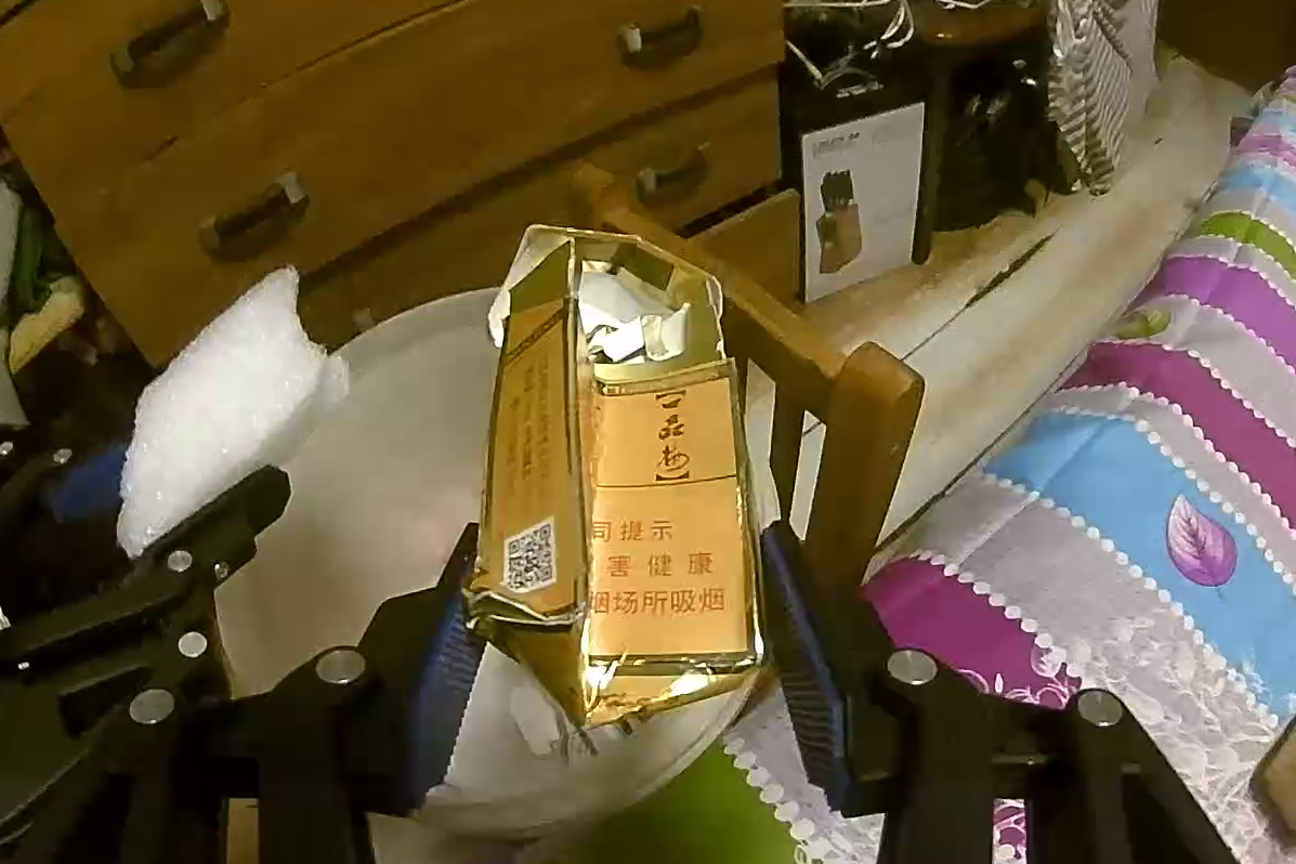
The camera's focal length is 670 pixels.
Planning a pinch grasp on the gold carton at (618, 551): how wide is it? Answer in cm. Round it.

5 centimeters

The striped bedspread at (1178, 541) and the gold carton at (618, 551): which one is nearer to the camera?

The gold carton

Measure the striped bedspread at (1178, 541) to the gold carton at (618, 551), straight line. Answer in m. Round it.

0.26 meters

